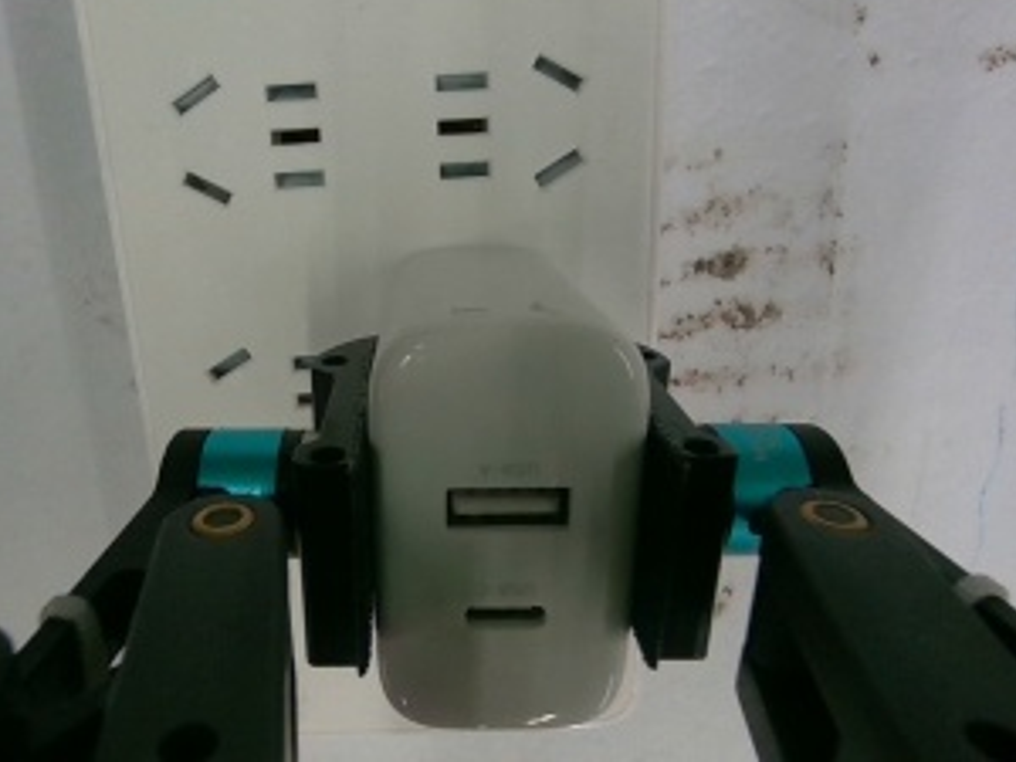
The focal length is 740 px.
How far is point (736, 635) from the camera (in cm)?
16.5
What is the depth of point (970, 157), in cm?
13.7
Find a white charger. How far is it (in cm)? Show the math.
Pixel: (509, 414)
Opposite edges: (377, 487), (638, 487)
Apparent size = 638 - 377 = 261 px
Actual size ≈ 2.9 cm
Depth = focal length * actual size / apparent size = 740 * 2.9 / 261 = 8.2 cm
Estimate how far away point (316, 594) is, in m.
0.08
